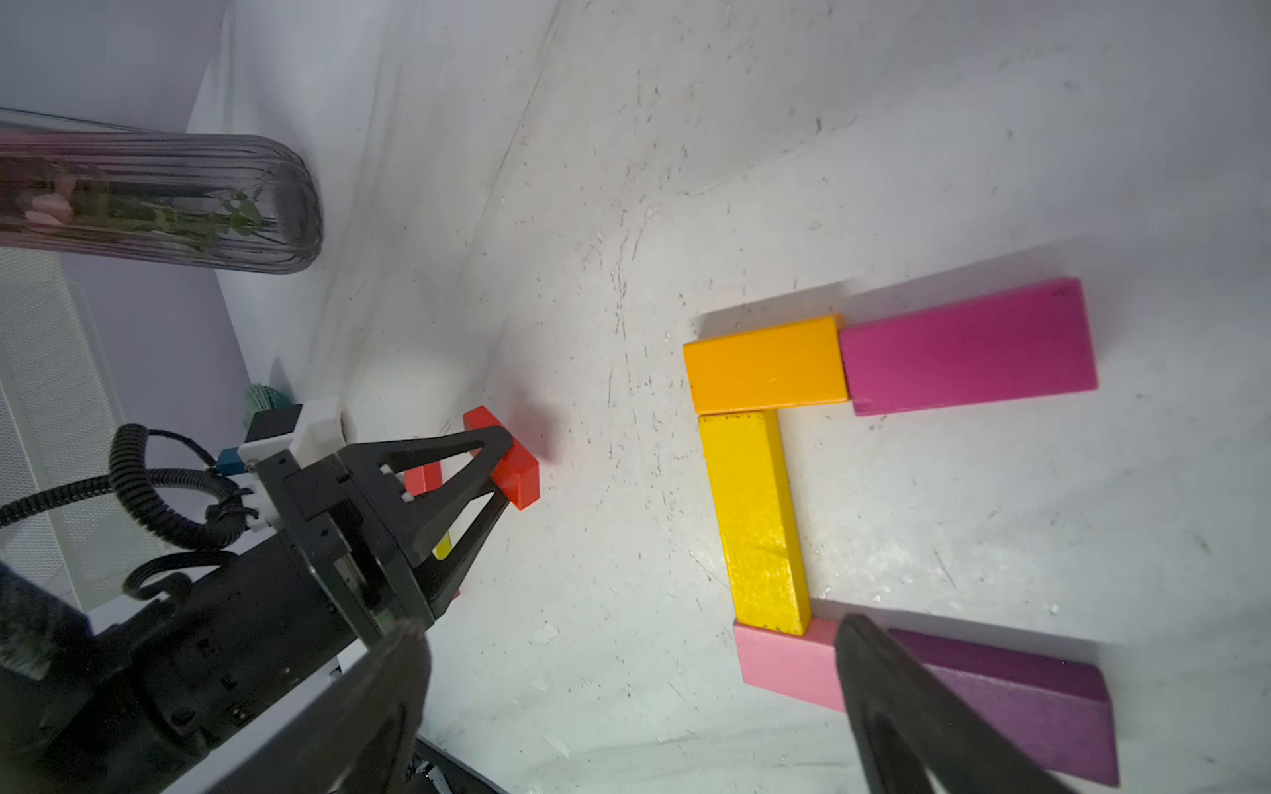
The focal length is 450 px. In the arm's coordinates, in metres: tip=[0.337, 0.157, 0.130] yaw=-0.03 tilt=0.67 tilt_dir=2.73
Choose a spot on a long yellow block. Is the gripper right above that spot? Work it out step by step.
Long yellow block: pixel (739, 437)
Spot straight below the gripper: (789, 471)
Gap right in the picture ≈ -0.018 m
Gap up in the picture ≈ 0.012 m
Picture right, in the arm's axes = (cos(yaw), sin(yaw)) = (cos(-0.03), sin(-0.03)) = (1.000, -0.030)
Picture up, in the arm's axes = (-sin(yaw), cos(yaw)) = (0.030, 1.000)
Move = gap right × picture right + gap up × picture up = -0.018 × (1.000, -0.030) + 0.012 × (0.030, 1.000) = (-0.018, 0.013) m
New position = tip + move = (0.337, 0.157) + (-0.018, 0.013) = (0.319, 0.170) m
Distance to move = √((-0.018)² + 0.013²) = 0.022 m
Lined up (within 0.02 m)? 0.022 ≥ 0.02, so no
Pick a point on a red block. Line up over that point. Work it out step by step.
Red block: pixel (518, 467)
Spot straight below the gripper: (789, 471)
Gap right in the picture ≈ -0.142 m
Gap up in the picture ≈ -0.026 m
Picture right, in the arm's axes = (cos(yaw), sin(yaw)) = (cos(-0.03), sin(-0.03)) = (1.000, -0.030)
Picture up, in the arm's axes = (-sin(yaw), cos(yaw)) = (0.030, 1.000)
Move = gap right × picture right + gap up × picture up = -0.142 × (1.000, -0.030) + (-0.026) × (0.030, 1.000) = (-0.143, -0.022) m
New position = tip + move = (0.337, 0.157) + (-0.143, -0.022) = (0.194, 0.135) m
Distance to move = √((-0.143)² + (-0.022)²) = 0.145 m
Lined up to begin with (within 0.02 m)? 0.145 ≥ 0.02, so no
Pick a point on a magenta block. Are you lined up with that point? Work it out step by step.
Magenta block: pixel (1003, 345)
Spot straight below the gripper: (789, 471)
Gap right in the picture ≈ 0.059 m
Gap up in the picture ≈ 0.054 m
Picture right, in the arm's axes = (cos(yaw), sin(yaw)) = (cos(-0.03), sin(-0.03)) = (1.000, -0.030)
Picture up, in the arm's axes = (-sin(yaw), cos(yaw)) = (0.030, 1.000)
Move = gap right × picture right + gap up × picture up = 0.059 × (1.000, -0.030) + 0.054 × (0.030, 1.000) = (0.061, 0.052) m
New position = tip + move = (0.337, 0.157) + (0.061, 0.052) = (0.398, 0.209) m
Distance to move = √(0.061² + 0.052²) = 0.080 m
Lined up (within 0.02 m)? 0.080 ≥ 0.02, so no
